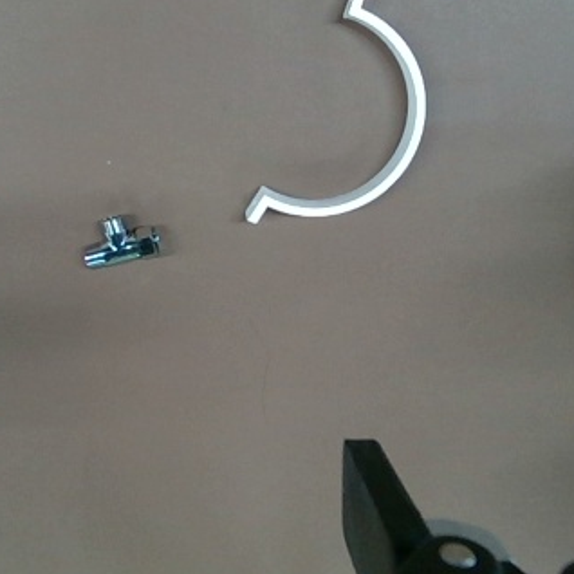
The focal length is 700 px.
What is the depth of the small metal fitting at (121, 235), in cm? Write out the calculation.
Real size ≈ 3.5 cm
Opposite edges: (121, 217), (121, 262)
Size in pixels = 262 - 217 = 45 px
Depth = focal length × real size / size in pixels = 700 × 3.5 / 45 = 54.4 cm
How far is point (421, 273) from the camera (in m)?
0.555
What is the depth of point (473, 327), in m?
0.561
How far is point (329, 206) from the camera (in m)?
0.531
